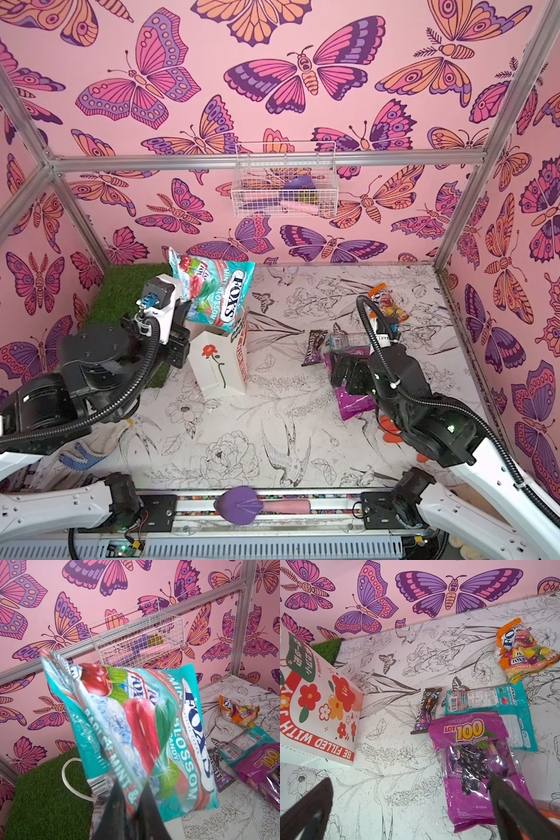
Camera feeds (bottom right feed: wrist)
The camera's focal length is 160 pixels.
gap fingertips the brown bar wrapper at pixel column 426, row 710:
291 mm
